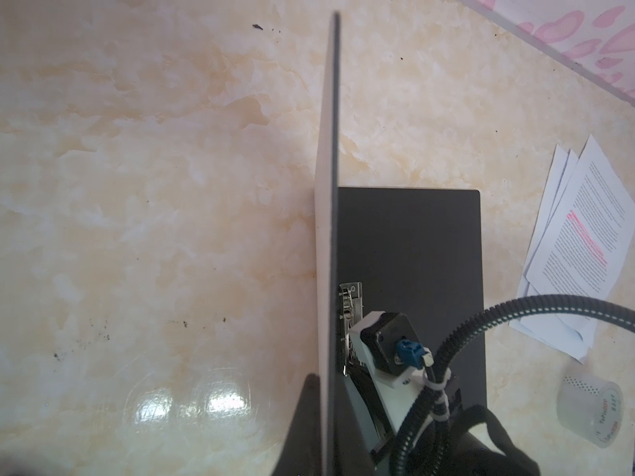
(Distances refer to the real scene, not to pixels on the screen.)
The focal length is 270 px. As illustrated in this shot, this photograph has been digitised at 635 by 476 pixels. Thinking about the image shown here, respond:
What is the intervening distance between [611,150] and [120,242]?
79.2 cm

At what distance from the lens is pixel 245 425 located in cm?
27.0

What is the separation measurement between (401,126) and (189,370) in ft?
1.127

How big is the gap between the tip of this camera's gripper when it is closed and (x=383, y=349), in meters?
0.106

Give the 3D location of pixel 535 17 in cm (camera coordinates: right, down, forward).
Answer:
(34.4, -32.4, 41.2)

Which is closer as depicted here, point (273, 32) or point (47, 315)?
point (47, 315)

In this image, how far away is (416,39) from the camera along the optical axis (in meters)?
0.339

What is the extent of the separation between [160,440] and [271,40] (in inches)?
14.79

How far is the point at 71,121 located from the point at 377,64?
309 mm

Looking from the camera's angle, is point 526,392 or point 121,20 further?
point 526,392

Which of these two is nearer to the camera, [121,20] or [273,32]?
[121,20]

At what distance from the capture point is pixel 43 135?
216mm

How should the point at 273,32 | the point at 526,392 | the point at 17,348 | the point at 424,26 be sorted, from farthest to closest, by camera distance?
1. the point at 526,392
2. the point at 424,26
3. the point at 273,32
4. the point at 17,348

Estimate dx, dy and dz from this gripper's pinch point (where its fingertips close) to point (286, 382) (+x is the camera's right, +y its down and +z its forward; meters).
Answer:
(-0.034, 0.093, 0.190)

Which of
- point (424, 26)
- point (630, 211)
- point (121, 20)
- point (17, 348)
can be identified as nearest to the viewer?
point (17, 348)

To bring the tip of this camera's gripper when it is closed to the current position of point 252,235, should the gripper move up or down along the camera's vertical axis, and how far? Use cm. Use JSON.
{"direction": "up", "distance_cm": 5.3}

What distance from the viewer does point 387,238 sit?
1.055ft

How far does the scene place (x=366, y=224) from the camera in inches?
12.29

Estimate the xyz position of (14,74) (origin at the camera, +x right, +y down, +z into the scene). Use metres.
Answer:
(-0.232, -0.118, 0.210)

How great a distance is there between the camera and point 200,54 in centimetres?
25.4

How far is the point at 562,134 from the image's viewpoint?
0.445 metres

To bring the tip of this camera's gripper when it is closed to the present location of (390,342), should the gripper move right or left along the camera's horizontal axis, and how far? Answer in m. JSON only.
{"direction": "right", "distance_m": 0.051}

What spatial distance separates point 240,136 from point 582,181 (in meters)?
0.582

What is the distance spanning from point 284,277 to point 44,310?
0.195 metres

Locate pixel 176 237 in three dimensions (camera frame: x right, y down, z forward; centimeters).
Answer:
(-12.9, -0.1, 24.8)

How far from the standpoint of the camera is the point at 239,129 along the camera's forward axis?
0.266 m

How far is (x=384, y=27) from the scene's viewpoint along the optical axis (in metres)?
0.323
